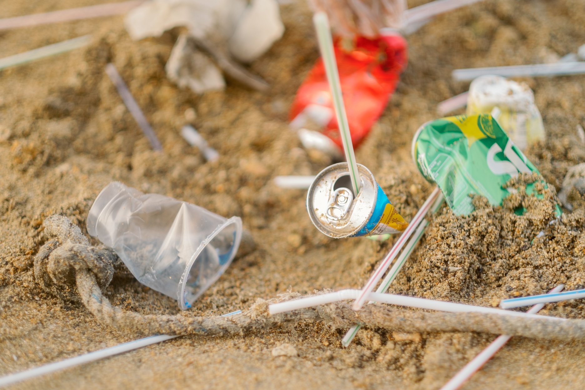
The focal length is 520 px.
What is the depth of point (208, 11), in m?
0.632
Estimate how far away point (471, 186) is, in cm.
41.1
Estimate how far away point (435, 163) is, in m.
0.409
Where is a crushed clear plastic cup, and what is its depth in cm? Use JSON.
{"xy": [164, 240], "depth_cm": 44.0}
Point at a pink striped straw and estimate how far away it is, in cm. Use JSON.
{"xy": [395, 250], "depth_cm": 39.8}
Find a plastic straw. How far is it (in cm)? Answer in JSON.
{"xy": [394, 301], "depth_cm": 36.2}
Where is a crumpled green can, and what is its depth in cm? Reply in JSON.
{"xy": [470, 159], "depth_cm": 41.4}
